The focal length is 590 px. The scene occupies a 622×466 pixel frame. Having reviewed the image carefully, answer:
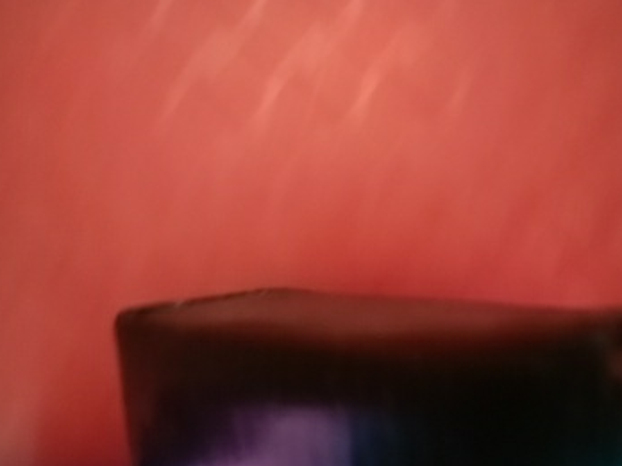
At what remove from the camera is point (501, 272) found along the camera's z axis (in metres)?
0.074

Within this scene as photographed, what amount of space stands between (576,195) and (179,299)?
2.06 inches

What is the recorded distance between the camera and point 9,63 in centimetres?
7.6

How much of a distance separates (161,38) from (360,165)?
2.9 cm

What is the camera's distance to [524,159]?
0.244 ft

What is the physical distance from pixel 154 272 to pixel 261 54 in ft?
0.098

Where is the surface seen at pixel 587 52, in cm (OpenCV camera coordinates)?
(3.5, -2.4, 7.5)

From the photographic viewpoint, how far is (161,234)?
0.075 meters

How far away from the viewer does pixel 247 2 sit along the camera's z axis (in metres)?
0.076

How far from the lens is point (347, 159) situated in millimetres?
75

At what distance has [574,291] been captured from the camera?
0.074 metres

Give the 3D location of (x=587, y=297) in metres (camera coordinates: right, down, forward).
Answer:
(0.036, 0.008, 0.074)

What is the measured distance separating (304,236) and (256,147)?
0.012m

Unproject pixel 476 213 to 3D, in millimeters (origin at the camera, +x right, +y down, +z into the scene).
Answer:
(21, -3, 74)

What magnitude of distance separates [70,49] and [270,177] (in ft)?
0.096

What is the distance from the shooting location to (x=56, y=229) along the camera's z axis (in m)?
0.075

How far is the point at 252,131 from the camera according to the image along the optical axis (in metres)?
0.075
